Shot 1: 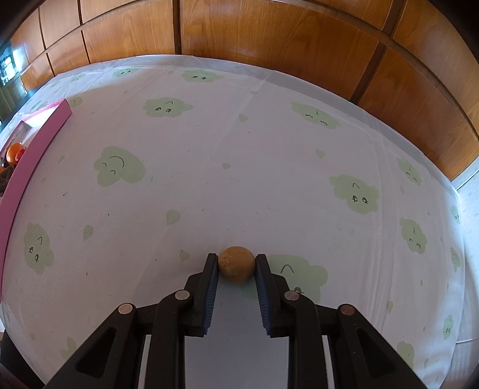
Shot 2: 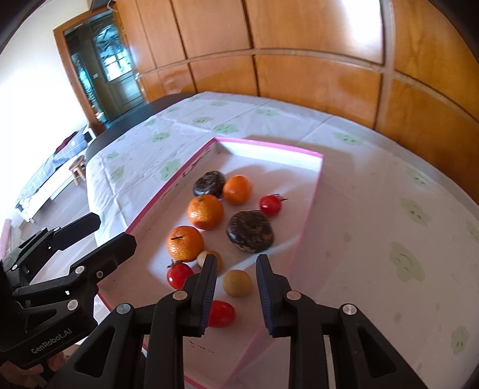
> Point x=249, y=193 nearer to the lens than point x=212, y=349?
no
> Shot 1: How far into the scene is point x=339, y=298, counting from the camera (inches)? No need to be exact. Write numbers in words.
four inches
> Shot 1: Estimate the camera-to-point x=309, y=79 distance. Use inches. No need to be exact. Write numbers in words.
eleven inches
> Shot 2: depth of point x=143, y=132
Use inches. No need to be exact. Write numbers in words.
twenty inches
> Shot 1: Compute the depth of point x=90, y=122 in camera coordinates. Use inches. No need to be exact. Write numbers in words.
seven inches
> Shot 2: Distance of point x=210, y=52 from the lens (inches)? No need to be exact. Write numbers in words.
twenty-two inches
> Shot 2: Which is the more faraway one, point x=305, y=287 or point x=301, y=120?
point x=301, y=120
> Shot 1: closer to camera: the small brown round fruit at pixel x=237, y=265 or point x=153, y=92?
the small brown round fruit at pixel x=237, y=265
